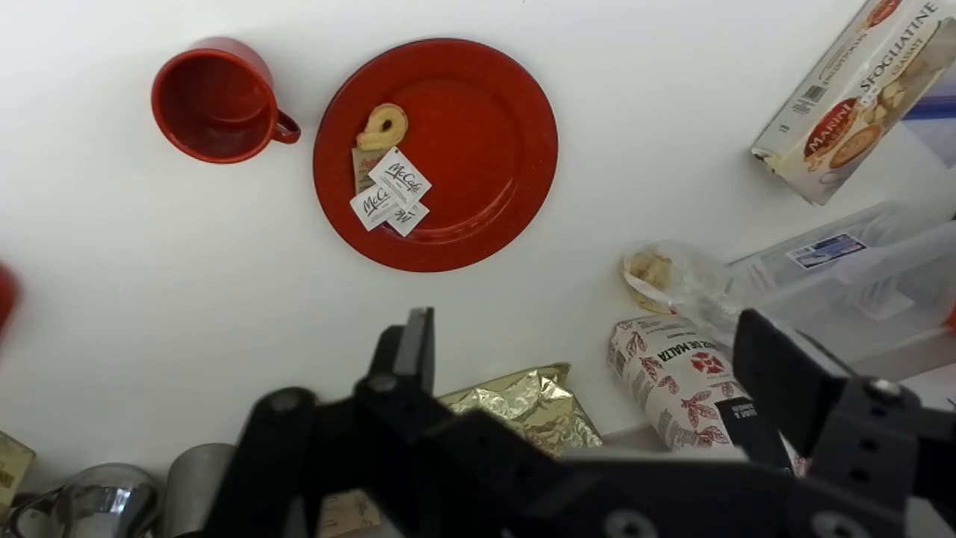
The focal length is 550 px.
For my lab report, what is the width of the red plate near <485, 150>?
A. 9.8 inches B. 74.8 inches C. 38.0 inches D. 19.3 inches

A.

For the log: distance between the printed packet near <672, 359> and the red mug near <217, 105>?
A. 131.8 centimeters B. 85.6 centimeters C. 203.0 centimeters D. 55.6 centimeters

D.

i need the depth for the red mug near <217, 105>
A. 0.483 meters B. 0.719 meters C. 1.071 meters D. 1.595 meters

A.

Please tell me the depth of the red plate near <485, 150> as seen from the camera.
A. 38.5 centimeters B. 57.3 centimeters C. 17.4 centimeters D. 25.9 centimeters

B.

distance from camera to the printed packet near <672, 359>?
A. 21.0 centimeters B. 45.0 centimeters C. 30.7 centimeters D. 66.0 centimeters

D.

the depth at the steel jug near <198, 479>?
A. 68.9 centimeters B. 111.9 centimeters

A.

